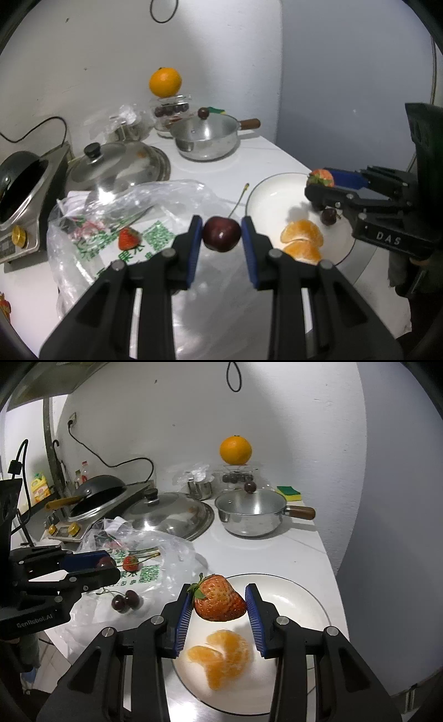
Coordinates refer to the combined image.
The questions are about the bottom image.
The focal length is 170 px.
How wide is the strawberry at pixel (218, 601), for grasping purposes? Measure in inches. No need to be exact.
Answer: approximately 1 in
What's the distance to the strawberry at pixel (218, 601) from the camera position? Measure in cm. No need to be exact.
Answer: approximately 10 cm
